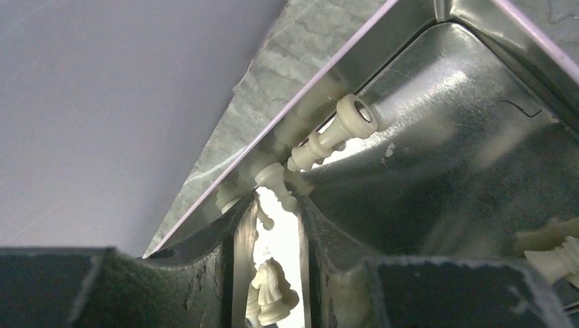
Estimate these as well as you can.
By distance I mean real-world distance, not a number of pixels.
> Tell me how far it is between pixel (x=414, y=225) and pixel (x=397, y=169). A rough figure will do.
26 mm
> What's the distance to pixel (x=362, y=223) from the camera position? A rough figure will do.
141 mm
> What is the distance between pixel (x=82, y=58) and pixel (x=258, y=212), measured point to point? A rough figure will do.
110 mm
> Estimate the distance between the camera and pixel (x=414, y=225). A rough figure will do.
130 mm
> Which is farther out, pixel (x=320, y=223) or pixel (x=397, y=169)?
pixel (x=397, y=169)
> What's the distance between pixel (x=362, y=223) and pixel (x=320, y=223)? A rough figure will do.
45 mm
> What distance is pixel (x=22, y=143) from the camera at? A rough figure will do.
130 mm
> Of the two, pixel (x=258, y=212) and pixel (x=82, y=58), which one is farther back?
pixel (x=258, y=212)
